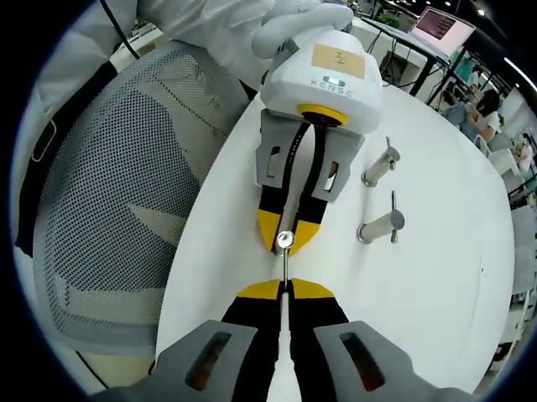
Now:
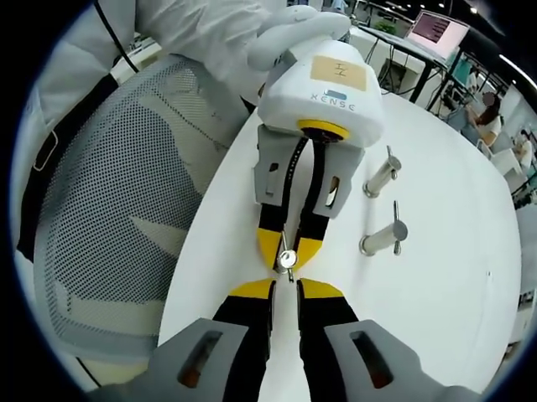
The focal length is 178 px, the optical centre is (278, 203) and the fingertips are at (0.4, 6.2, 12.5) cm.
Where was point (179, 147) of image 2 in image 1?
[177, 134]
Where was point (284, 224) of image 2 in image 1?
[283, 206]
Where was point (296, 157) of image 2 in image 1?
[297, 141]
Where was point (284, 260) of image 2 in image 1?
[282, 240]
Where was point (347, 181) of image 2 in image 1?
[346, 166]
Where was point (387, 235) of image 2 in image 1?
[384, 224]
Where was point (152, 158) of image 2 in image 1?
[150, 145]
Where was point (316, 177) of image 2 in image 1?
[316, 162]
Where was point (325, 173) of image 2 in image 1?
[324, 158]
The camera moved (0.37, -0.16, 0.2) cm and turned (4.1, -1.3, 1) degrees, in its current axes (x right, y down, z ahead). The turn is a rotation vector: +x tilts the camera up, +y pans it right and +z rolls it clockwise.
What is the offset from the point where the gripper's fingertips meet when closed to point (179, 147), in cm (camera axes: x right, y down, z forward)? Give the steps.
Same point in image 1: (177, 134)
Lens distortion: too large to triangulate
Estimated depth: about 21.6 cm
Right of the camera: about -14.2 cm
Down from the camera: about -7.9 cm
From the fingertips = (right, down, depth) - fingertips = (-14.2, -7.9, 21.6) - (0.4, 6.2, 12.5) = (-14.6, -14.1, 9.1) cm
Between the fingers? no
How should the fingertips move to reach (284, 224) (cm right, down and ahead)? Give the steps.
Same point in image 1: (283, 206)
Lens distortion: small
With the camera's turn undone = (283, 206) rotated by (-4.1, 1.3, -1) degrees = (287, 219)
Parallax in y = 219 - 224 = -5 px, too small to triangulate
Estimated depth: about 14.9 cm
Right of the camera = (x - centre x) * depth / focal length = (284 - 278) * 14.9 / 178 = 0.5 cm
Down from the camera = (y - centre y) * depth / focal length = (224 - 203) * 14.9 / 178 = 1.8 cm
From the fingertips = (right, down, depth) - fingertips = (0.5, 1.8, 14.9) - (0.4, 6.2, 12.5) = (0.1, -4.4, 2.4) cm
Between the fingers? no
